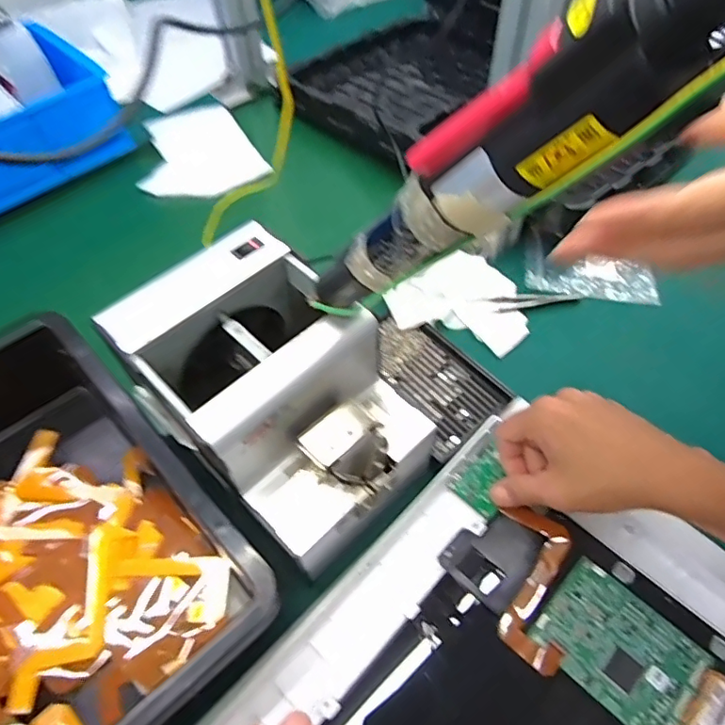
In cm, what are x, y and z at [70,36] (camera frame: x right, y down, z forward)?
(-38.3, -42.8, 72.8)

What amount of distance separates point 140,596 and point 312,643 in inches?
4.81

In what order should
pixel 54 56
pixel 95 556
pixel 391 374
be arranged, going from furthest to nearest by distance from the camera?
pixel 54 56, pixel 391 374, pixel 95 556

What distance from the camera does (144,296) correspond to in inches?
13.23

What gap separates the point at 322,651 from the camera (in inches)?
13.24

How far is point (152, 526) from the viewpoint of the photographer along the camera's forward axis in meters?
0.391

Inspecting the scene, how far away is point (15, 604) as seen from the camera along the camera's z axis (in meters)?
0.351

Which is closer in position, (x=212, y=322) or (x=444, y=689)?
(x=212, y=322)

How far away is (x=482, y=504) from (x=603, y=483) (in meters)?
0.096

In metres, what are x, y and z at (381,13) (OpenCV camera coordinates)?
(0.033, -0.560, 0.867)

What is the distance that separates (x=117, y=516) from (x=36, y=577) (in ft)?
0.195

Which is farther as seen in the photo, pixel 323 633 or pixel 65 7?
pixel 65 7

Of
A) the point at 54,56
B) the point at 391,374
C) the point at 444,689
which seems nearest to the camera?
the point at 391,374

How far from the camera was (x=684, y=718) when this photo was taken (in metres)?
0.302

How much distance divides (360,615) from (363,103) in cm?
64.0

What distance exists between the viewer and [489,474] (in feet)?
1.311

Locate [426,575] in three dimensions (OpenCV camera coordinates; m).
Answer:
(0.044, 0.148, 0.361)

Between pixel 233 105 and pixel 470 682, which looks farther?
pixel 233 105

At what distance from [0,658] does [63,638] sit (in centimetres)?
3.6

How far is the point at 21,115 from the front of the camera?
0.573 meters

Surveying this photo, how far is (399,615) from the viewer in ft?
1.136

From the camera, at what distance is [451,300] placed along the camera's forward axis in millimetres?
510

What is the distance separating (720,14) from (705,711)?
36.7 centimetres
